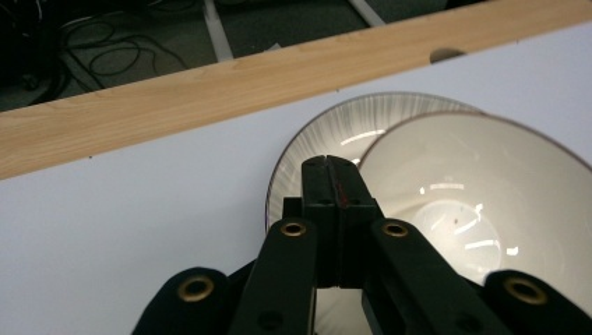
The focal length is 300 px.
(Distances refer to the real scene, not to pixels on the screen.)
Query: distance the spot at pixel (42, 304) and the spot at pixel (218, 64)
Result: 9.5 in
Query: Depth estimate for the spot at pixel (222, 256), please.
Result: 7.2 in
Query: Is the spot at pixel (42, 304) nearer the camera than the spot at pixel (218, 64) is? Yes or no?
Result: yes
Query: How far off is the spot at pixel (334, 261) from whoever took this picture?
Result: 3.3 in
